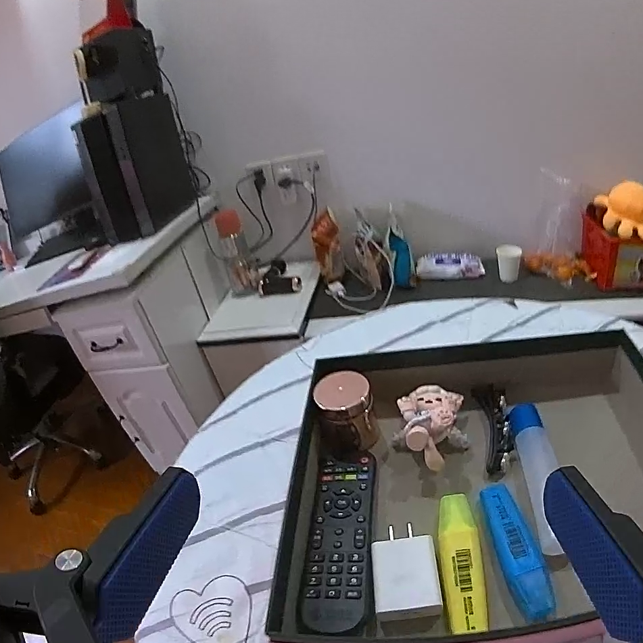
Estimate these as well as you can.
Question: Would the blue cap @ (522, 416) sit on the right once the photo is rotated through 180 degrees? Return JSON.
Answer: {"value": "no"}

Question: If someone behind the camera can't find the copper-lidded jar, should I say check to the left or right of the blue cap @ (522, 416)? Return JSON.
Answer: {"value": "left"}

